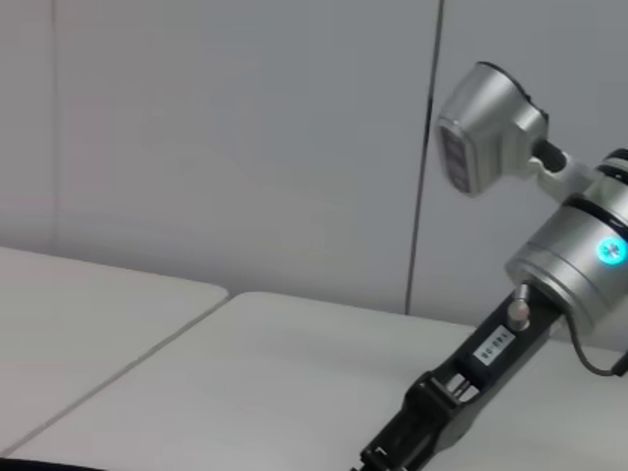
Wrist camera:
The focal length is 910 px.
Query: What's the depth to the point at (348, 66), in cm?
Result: ~83.0 centimeters
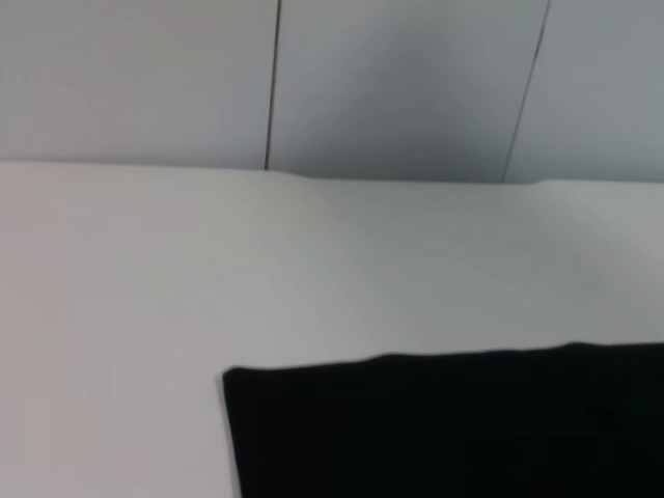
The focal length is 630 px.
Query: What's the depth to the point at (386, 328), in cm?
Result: ~48.3 centimeters
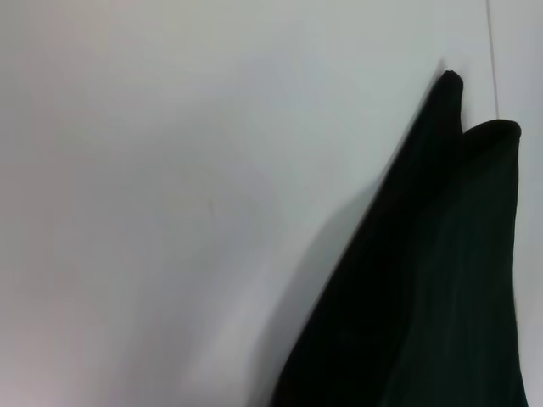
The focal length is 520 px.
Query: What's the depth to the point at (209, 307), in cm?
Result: ~15.3 centimeters
